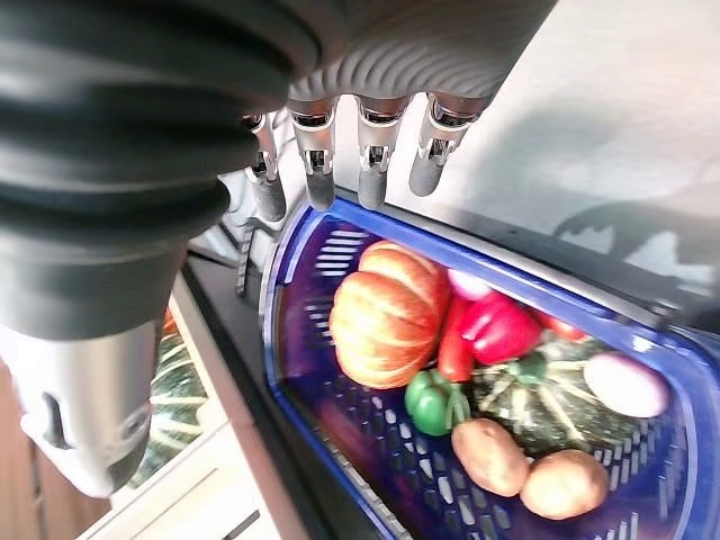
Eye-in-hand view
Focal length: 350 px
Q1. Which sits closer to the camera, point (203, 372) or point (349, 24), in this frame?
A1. point (349, 24)

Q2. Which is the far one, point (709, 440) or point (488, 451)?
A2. point (488, 451)

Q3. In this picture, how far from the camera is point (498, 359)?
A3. about 43.8 centimeters

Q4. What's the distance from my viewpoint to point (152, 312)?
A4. about 6.5 centimeters

